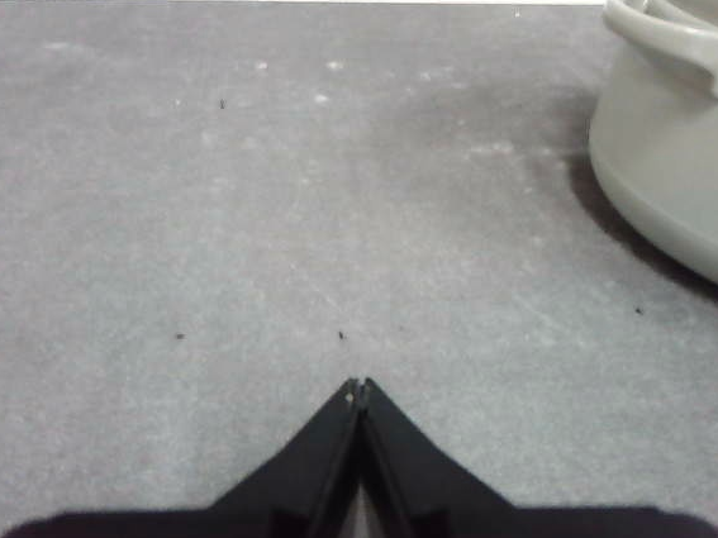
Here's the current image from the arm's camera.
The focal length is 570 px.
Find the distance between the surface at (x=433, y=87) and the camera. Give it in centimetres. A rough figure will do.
The depth is 48cm.
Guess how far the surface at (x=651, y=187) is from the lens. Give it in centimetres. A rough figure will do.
Roughly 29cm from the viewpoint.
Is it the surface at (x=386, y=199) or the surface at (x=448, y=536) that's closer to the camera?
The surface at (x=448, y=536) sits closer.
